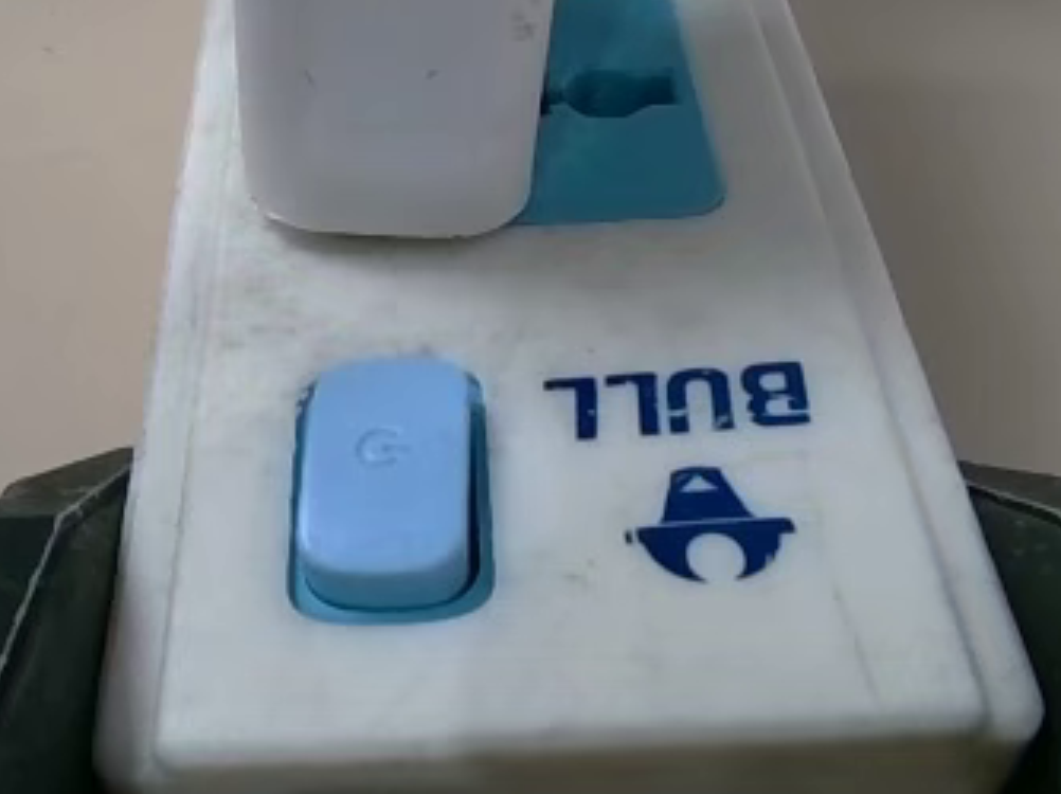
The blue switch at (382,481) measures 1.2 cm across.
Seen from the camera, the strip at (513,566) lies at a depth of 7.9 cm.
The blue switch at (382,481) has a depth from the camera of 8.0 cm.
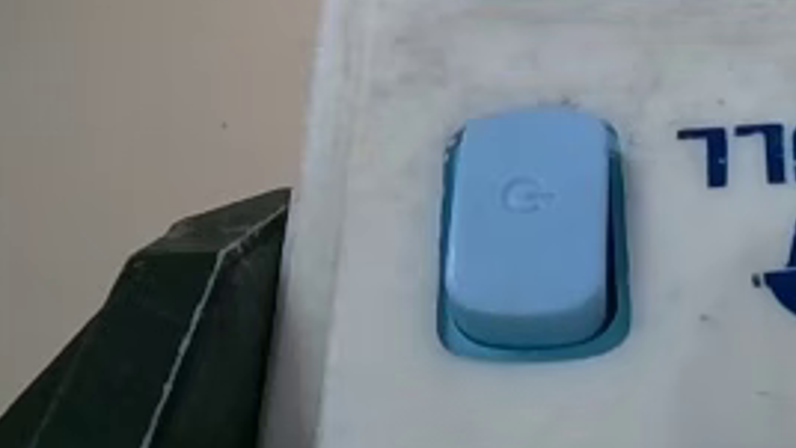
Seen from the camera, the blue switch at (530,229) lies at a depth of 7.6 cm.
